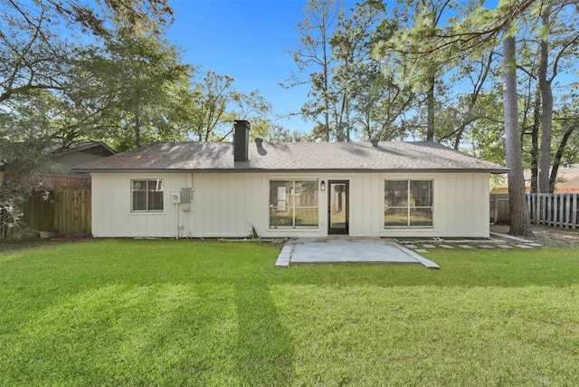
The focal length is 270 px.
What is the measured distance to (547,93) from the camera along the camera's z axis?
43.6ft

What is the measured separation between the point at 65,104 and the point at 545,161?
19460 millimetres

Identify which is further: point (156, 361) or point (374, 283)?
point (374, 283)

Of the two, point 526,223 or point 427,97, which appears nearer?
point 526,223

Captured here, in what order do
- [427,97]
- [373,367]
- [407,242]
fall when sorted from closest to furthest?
[373,367] < [407,242] < [427,97]

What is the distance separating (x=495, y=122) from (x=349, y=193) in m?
14.4

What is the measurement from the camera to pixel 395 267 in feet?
16.0

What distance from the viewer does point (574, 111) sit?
50.6ft

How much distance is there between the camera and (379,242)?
7.23 meters

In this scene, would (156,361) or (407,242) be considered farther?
(407,242)

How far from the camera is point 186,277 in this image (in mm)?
4320

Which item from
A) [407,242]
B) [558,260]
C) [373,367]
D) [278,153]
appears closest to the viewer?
[373,367]

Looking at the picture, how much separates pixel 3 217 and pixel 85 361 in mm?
7950

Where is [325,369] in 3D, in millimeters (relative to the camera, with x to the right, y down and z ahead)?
(275, 1353, 2088)

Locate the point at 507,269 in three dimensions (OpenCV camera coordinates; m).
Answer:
(3.84, 1.33, 4.76)

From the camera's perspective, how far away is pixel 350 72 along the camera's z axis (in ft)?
55.2

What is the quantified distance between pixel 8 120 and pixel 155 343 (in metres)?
8.16

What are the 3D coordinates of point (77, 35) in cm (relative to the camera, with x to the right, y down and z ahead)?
(-632, -469, 807)

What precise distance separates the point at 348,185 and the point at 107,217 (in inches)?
294

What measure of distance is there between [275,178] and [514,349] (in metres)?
6.65

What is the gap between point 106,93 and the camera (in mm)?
9148

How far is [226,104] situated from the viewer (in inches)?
763

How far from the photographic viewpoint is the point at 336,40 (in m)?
17.6
